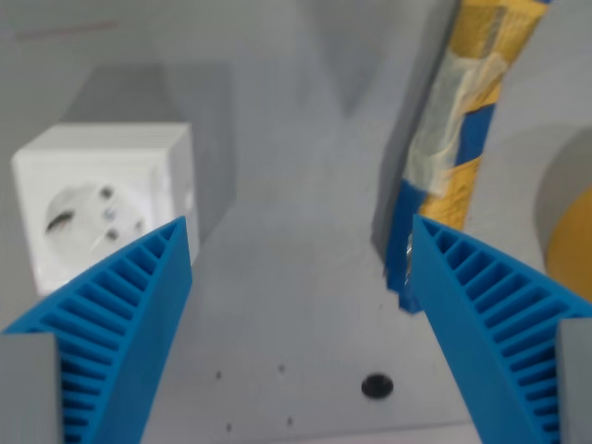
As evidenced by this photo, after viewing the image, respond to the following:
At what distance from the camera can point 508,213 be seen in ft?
0.923

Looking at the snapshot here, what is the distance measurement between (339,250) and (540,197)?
0.337ft

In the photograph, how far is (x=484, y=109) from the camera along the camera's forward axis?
242 millimetres

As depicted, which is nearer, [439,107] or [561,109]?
[439,107]

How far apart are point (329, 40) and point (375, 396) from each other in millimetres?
198

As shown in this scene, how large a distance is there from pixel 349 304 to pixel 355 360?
0.118 ft

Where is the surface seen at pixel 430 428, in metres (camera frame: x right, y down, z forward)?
(0.078, 0.119, 0.333)

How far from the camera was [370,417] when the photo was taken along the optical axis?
0.330 metres

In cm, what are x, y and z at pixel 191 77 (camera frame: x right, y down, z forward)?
(-4.9, -6.9, 25.6)

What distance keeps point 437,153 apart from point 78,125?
0.538ft

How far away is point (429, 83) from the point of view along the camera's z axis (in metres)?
0.258

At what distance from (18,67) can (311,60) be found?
13.2cm

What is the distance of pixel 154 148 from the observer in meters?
0.225

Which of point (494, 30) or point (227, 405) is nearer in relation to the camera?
point (494, 30)

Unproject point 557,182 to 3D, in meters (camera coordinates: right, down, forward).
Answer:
(0.126, -0.022, 0.275)

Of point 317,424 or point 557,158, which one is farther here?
point 317,424

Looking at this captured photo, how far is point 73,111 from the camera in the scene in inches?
10.30

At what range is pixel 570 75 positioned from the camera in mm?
256

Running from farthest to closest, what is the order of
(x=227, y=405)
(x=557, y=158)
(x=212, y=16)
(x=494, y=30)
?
(x=227, y=405), (x=557, y=158), (x=212, y=16), (x=494, y=30)

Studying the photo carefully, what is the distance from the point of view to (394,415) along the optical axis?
329 mm

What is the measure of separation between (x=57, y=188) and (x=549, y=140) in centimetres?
22.1

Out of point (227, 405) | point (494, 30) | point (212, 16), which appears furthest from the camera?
point (227, 405)

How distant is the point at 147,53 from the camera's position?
0.252 meters
